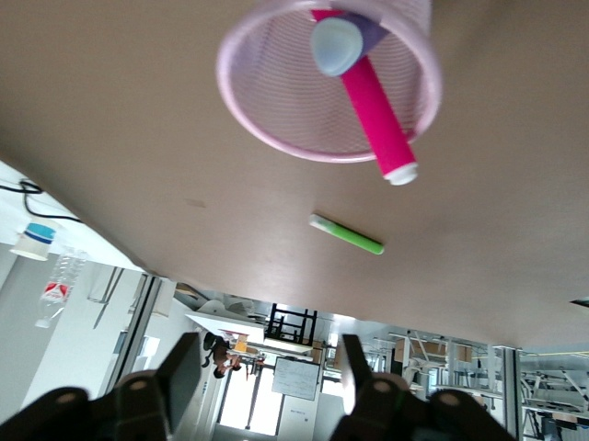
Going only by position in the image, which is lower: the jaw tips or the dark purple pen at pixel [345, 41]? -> the jaw tips
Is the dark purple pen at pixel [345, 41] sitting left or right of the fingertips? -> right
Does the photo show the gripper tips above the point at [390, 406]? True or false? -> true
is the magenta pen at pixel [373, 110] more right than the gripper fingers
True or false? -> true
